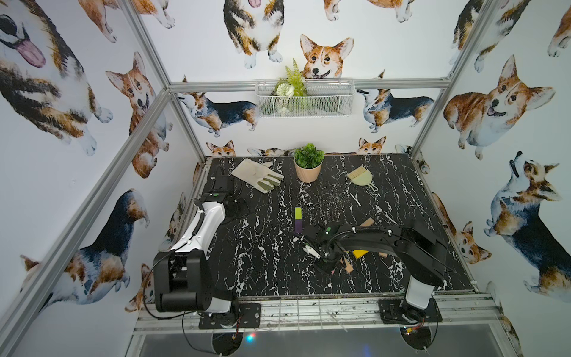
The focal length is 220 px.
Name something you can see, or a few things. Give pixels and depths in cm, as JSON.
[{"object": "green dustpan brush", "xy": [362, 176], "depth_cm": 114.5}, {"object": "potted green plant", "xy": [308, 160], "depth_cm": 103.6}]
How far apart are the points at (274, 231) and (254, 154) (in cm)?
50.1
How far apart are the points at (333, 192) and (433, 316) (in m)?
0.596
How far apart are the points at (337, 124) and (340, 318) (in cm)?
83.2
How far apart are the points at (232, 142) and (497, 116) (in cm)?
113.4
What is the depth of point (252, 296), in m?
0.793
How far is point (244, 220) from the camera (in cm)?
99.2
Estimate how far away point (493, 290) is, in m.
0.784
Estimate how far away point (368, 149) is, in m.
1.265
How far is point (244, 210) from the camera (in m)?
0.796
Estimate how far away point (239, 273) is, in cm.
84.6
